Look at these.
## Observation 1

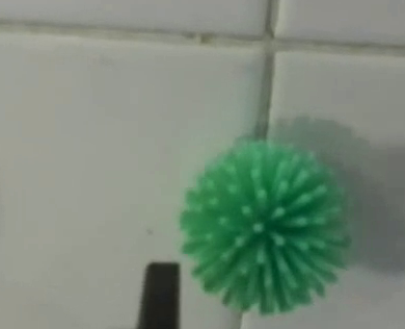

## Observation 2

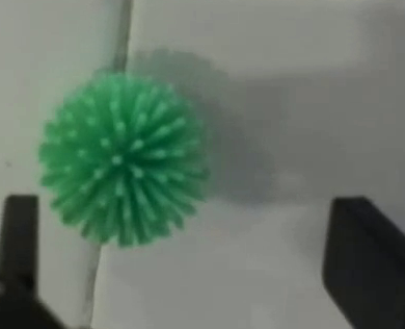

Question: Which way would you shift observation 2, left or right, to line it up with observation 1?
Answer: Right

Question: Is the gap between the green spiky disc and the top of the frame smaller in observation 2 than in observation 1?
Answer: Yes

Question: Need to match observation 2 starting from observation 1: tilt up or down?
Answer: Down

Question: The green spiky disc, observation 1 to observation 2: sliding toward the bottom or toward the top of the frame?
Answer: Toward the top

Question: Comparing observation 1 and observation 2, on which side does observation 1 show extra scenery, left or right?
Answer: Left

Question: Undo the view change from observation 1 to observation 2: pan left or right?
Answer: Left

